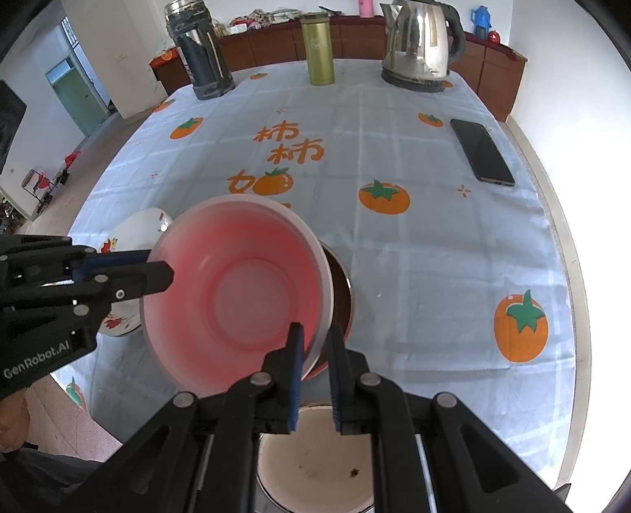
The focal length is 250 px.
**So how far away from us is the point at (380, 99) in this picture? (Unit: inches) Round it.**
17 inches

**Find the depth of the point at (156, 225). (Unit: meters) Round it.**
0.28 meters

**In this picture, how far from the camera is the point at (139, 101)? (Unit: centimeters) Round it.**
242 centimeters

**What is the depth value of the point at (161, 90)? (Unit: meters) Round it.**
2.23 meters

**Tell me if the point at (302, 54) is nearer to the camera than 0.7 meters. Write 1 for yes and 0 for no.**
0

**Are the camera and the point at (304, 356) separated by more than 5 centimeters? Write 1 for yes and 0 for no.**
1

